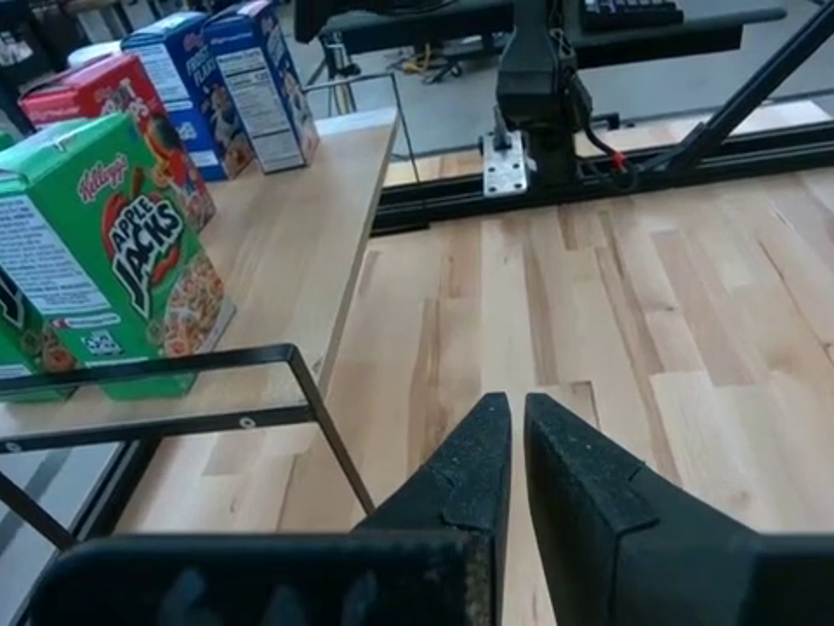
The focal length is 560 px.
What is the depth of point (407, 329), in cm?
52.8
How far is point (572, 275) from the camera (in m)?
0.549
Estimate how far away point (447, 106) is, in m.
3.417
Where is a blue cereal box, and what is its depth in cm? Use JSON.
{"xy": [245, 40], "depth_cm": 42.1}
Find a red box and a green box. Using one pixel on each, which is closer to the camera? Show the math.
Red box: at (103, 87), depth: about 34.4 cm
Green box: at (61, 202), depth: about 22.2 cm
Depths: 22.2 < 34.4
Closer: green box
